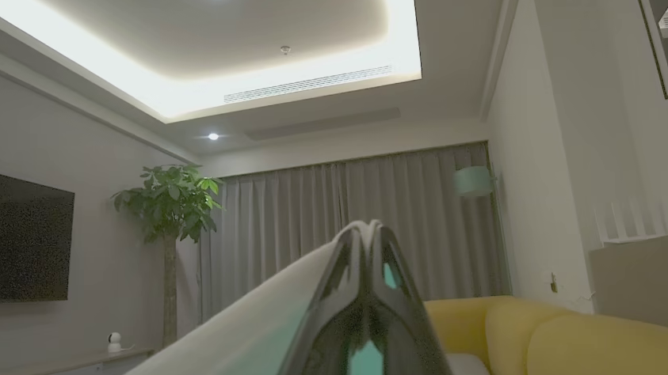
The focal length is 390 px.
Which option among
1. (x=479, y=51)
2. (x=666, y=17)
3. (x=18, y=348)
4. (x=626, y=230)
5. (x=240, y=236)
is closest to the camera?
(x=666, y=17)

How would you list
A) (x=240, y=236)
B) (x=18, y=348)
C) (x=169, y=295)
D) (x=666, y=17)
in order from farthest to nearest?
(x=240, y=236), (x=169, y=295), (x=18, y=348), (x=666, y=17)

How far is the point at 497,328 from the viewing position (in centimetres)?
184.5

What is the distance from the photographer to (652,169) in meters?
1.397

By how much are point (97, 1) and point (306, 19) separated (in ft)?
4.031

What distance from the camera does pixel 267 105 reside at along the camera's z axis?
3440 millimetres

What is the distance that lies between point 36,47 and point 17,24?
15.0cm

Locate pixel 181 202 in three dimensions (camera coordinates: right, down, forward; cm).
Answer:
(-123.8, 13.1, 327.8)

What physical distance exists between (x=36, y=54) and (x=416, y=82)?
2.554 meters

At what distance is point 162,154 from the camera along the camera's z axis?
3804 millimetres

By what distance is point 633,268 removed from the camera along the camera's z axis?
3.598ft

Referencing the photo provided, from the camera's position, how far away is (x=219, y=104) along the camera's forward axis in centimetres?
350.0

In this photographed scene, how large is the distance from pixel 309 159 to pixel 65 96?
2.016m

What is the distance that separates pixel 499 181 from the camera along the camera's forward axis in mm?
3200

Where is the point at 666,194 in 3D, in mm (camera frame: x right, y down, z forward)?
(1208, 22, 1314)

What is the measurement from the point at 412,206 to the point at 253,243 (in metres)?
1.620

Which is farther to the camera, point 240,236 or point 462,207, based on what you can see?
point 240,236

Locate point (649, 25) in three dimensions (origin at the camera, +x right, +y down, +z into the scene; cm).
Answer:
(109.5, -56.7, 128.4)

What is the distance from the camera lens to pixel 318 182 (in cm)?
395.2

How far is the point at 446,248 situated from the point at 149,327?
8.572 feet

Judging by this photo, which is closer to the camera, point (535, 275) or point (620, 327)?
point (620, 327)

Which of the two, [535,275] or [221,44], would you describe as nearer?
[535,275]

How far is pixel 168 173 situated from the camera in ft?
11.063
